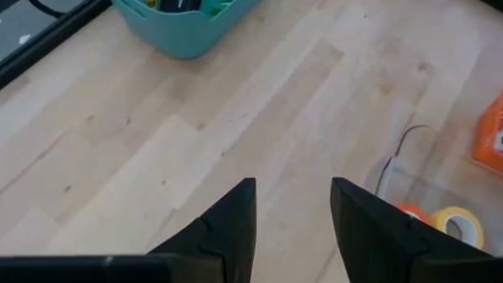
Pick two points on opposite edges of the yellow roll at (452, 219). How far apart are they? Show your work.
Actual size ≈ 6.4 cm
Opposite edges: (435, 211), (483, 234)
Size in the image = √((483 - 435)² + (234 - 211)²) = 53 px
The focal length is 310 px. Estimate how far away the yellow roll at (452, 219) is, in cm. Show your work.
Distance = focal length × actual size / size in the image = 310 × 6.4 / 53 = 37.4 cm
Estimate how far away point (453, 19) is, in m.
0.568
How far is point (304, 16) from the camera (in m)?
0.532
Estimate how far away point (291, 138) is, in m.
0.447
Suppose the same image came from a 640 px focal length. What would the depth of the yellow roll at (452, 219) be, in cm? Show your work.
Distance = focal length × actual size / size in the image = 640 × 6.4 / 53 = 77.3 cm
